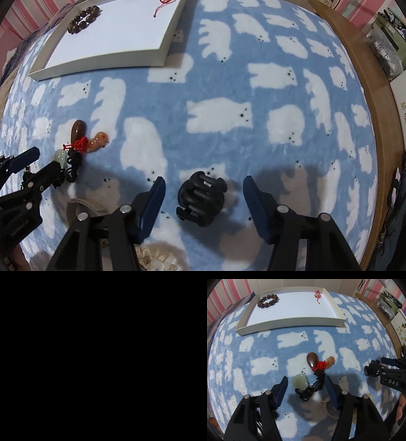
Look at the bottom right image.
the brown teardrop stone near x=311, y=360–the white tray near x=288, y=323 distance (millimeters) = 111
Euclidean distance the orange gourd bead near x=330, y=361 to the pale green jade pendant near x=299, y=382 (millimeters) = 81
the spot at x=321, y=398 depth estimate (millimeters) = 150
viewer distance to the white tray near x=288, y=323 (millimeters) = 181
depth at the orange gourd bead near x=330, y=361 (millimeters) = 170
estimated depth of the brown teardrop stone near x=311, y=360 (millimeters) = 164
